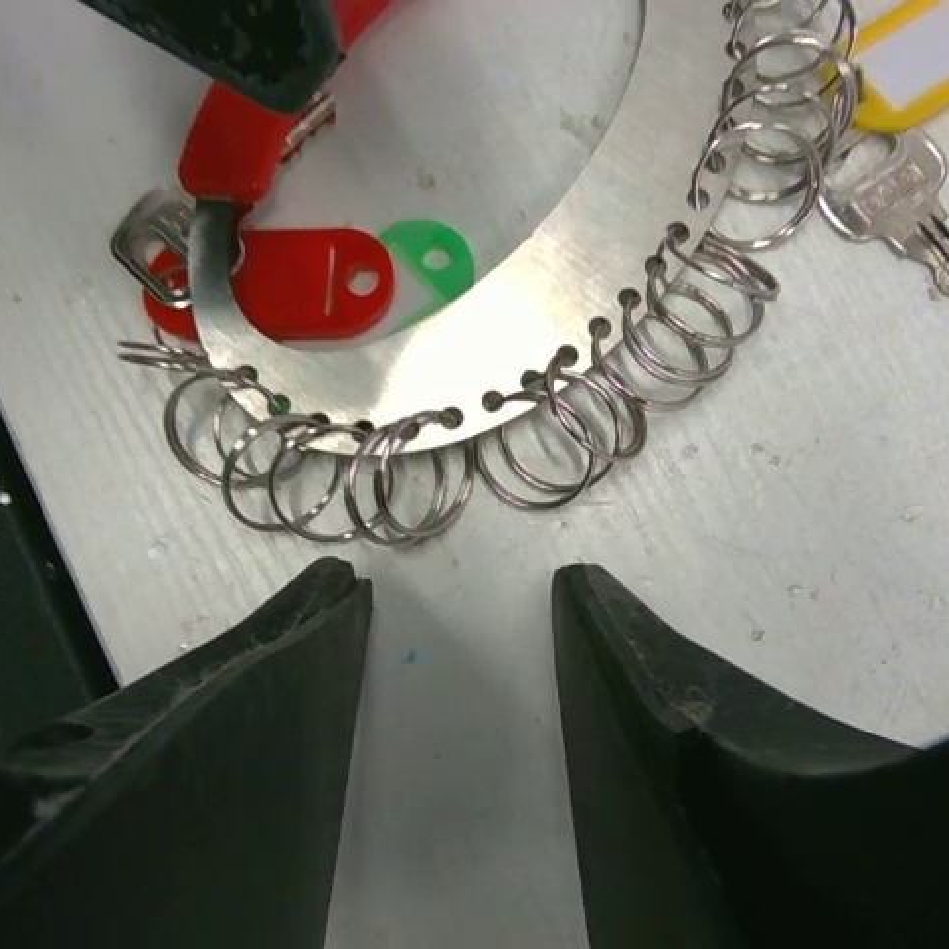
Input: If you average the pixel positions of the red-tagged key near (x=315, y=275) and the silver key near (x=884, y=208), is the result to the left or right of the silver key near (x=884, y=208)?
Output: left
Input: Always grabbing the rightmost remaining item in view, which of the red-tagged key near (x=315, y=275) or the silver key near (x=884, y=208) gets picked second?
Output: the red-tagged key
